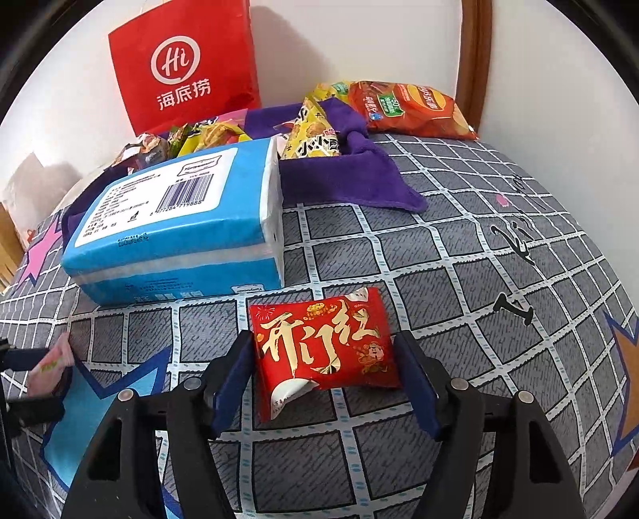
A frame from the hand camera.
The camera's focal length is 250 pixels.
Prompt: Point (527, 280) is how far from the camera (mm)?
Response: Roughly 133 mm.

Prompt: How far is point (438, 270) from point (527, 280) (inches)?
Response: My estimate is 3.0 in.

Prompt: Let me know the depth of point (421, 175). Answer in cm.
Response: It's about 21.6 cm away.

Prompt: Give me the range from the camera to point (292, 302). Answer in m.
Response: About 0.133 m from the camera.

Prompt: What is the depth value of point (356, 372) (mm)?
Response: It's about 95 mm away.

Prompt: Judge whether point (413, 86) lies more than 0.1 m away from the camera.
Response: yes

